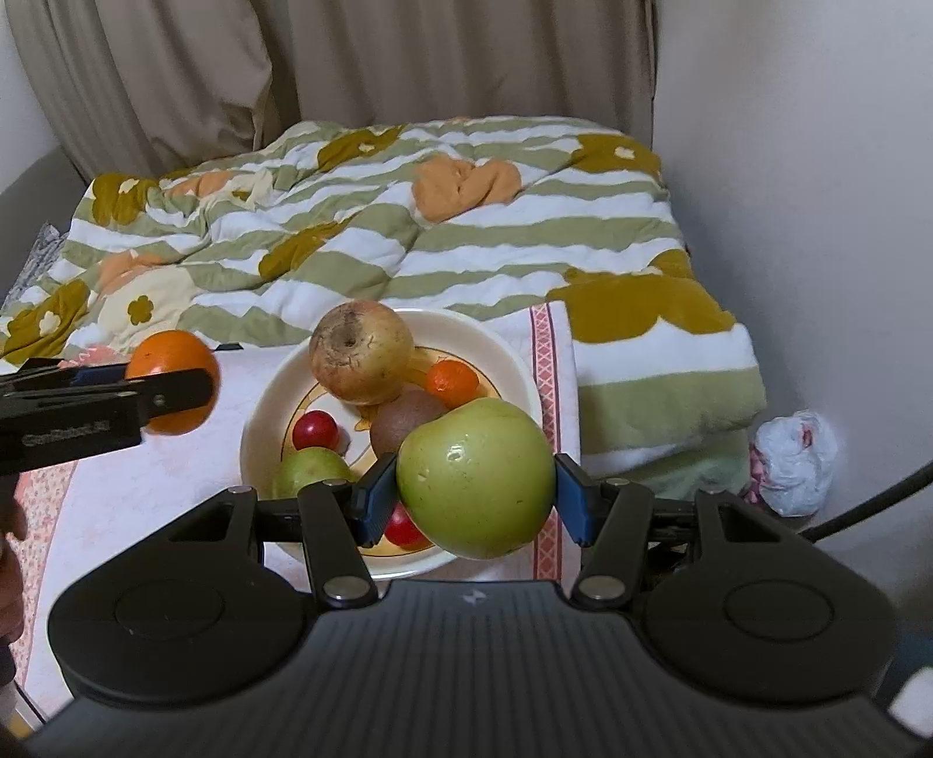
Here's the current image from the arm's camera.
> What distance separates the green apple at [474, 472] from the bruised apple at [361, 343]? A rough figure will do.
18 centimetres.
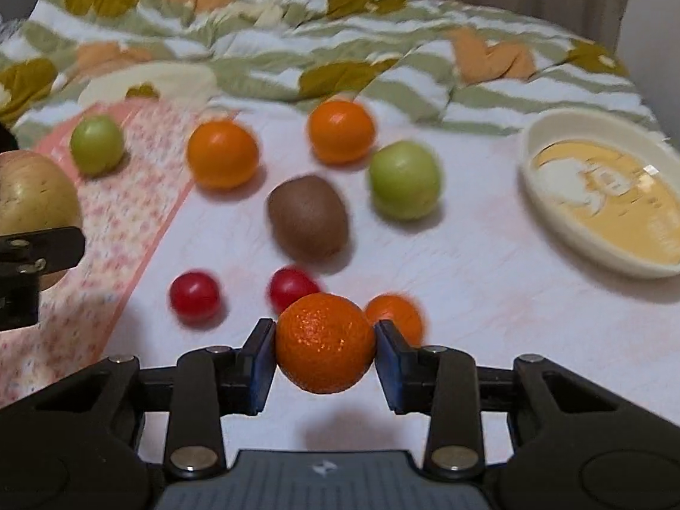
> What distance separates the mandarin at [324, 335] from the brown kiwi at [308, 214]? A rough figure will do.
15 centimetres.
